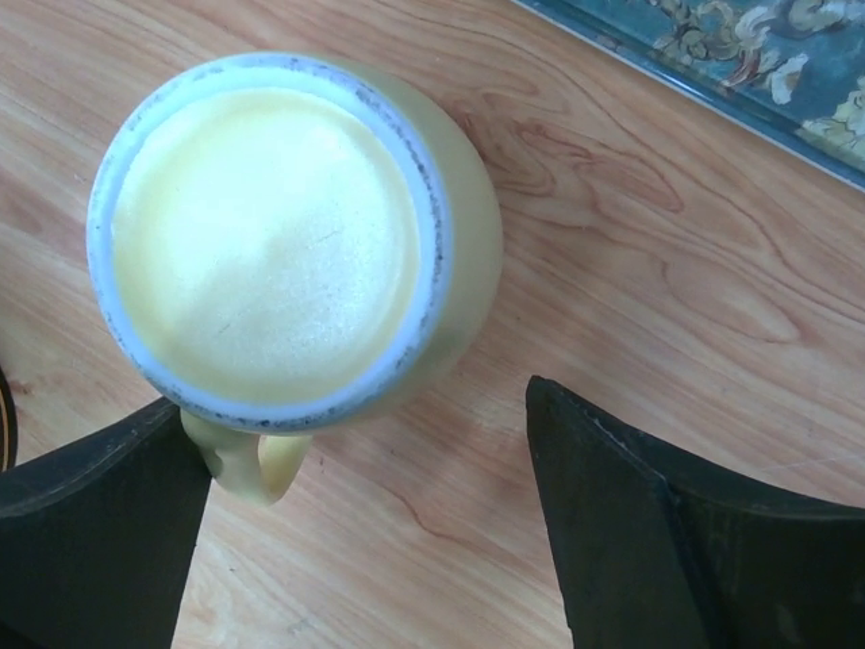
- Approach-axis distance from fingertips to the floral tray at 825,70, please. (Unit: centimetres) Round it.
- Only counting the approach direction, the floral tray is forward of the fingertip plane by 7 centimetres.
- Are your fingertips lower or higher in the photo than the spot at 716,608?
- The fingertips are higher in the photo.
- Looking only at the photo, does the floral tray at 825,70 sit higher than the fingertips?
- Yes.
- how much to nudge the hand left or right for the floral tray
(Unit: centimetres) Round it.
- Relative to the jaws, the side-to-side position of the floral tray is 13 centimetres right.
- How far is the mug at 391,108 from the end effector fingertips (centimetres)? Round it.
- Measured at the fingertips, my distance to the mug at 391,108 is 8 centimetres.
